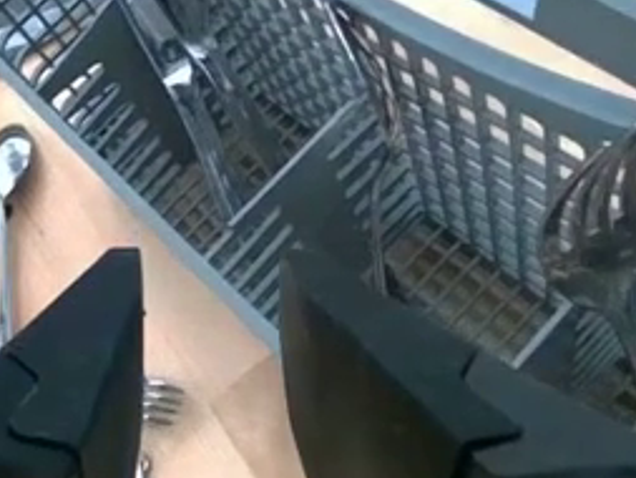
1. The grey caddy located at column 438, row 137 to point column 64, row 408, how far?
22.2cm.
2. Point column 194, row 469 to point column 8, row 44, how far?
21.3cm.
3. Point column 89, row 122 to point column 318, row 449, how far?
26.1cm.
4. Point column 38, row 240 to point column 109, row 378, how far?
37.5cm.
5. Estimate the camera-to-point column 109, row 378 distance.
7.0cm.
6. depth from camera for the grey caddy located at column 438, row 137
27.3cm.
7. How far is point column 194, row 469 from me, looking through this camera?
35.6cm.
